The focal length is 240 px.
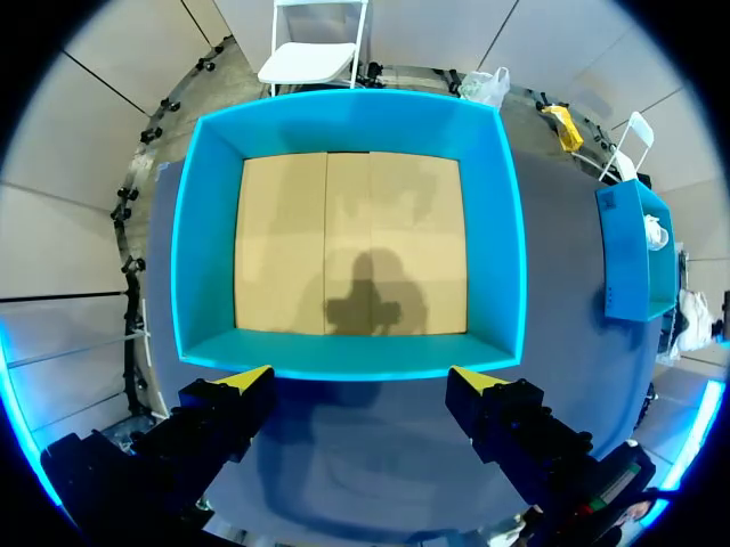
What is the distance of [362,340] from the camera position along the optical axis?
319 mm

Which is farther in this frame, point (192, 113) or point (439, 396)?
point (192, 113)

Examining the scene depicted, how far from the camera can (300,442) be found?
1.122ft

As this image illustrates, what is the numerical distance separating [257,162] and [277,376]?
1.074 ft

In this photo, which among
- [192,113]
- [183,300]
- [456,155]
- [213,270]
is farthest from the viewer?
[192,113]

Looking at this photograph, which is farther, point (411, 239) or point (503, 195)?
point (411, 239)

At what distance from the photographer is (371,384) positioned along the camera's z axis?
343mm

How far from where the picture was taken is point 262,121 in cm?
24.3

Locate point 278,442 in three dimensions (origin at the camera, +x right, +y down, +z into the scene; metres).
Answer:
(-0.151, 0.295, 0.342)

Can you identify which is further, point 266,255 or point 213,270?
point 266,255

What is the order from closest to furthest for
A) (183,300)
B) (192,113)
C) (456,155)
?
1. (183,300)
2. (456,155)
3. (192,113)

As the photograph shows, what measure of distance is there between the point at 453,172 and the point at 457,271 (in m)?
0.159

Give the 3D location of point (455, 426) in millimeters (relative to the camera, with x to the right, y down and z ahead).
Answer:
(163, 260, 344)

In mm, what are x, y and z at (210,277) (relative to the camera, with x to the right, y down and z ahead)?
(-201, -2, 273)

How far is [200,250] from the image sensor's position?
24.9 centimetres

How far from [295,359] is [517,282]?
0.799 feet

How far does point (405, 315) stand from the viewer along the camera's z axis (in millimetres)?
339

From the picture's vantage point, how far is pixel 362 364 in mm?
229

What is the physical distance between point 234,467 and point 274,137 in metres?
0.628

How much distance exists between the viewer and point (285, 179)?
33.7cm

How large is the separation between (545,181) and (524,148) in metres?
1.249

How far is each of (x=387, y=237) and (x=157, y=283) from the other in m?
0.435

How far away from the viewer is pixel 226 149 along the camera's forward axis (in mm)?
278
